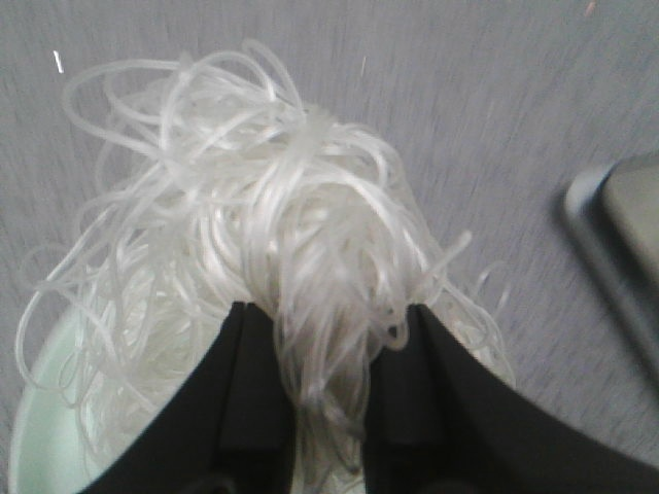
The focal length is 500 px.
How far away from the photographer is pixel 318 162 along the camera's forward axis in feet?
0.429

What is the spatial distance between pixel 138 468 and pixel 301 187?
7.4cm

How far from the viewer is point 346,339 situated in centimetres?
10.0

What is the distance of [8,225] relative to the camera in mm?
264

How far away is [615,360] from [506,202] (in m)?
0.103

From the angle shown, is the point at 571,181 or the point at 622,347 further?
the point at 571,181

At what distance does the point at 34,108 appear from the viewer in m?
0.308

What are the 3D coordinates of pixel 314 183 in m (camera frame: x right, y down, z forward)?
(-0.004, -0.010, 0.125)

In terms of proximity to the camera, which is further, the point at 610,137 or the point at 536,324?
the point at 610,137

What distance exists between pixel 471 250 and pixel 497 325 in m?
0.045

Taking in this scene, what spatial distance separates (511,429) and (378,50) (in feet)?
1.139

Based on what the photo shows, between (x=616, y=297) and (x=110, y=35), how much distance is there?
351mm

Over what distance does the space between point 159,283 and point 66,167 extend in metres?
0.169

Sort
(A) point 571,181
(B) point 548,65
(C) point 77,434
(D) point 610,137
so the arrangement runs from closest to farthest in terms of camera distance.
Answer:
(C) point 77,434
(A) point 571,181
(D) point 610,137
(B) point 548,65

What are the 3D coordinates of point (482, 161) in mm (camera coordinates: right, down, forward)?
(97, -40, 323)

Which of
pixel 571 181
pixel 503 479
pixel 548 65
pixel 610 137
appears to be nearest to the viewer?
pixel 503 479

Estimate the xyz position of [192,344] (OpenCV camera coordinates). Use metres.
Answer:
(-0.043, 0.037, 0.156)

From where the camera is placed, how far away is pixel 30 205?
0.272 metres

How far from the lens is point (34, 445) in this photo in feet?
0.648

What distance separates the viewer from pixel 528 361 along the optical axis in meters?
0.253

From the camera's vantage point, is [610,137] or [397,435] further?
[610,137]

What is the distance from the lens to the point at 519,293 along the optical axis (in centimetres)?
27.2

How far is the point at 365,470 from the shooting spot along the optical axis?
9.4 cm
